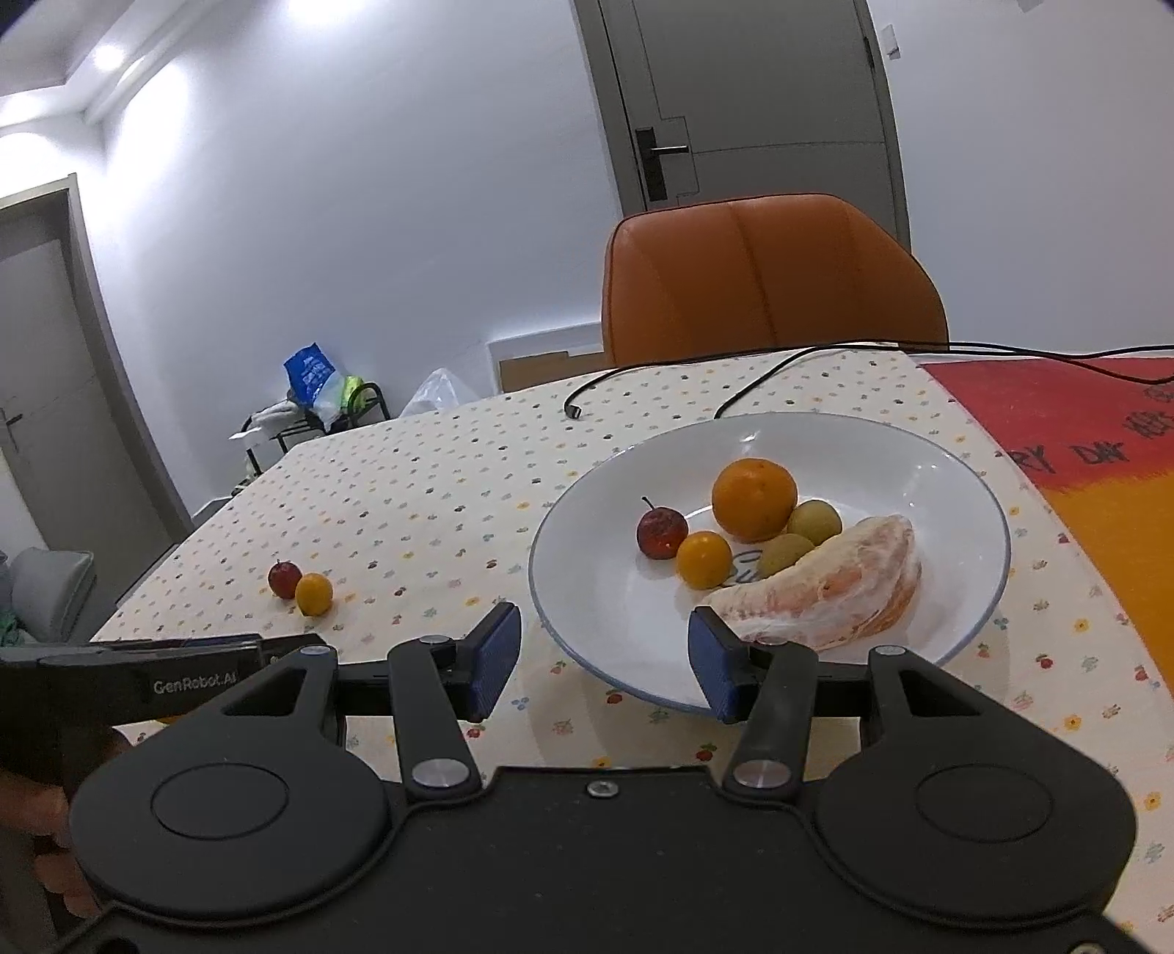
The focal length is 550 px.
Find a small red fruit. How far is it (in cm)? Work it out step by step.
Pixel: (662, 528)
Endpoints: (648, 556), (669, 508)
Size in pixels = sqrt((669 - 648)**2 + (556 - 508)**2) = 52 px
Real size ~ 2.5 cm
Distance = focal length * real size / size in pixels = 550 * 2.5 / 52 = 26.4 cm
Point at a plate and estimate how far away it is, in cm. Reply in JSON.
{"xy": [617, 607], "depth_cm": 24.0}
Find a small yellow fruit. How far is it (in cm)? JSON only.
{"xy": [315, 594], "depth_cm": 28.7}
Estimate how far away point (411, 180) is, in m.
1.527
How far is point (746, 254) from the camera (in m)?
0.654
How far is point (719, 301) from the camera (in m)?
0.639
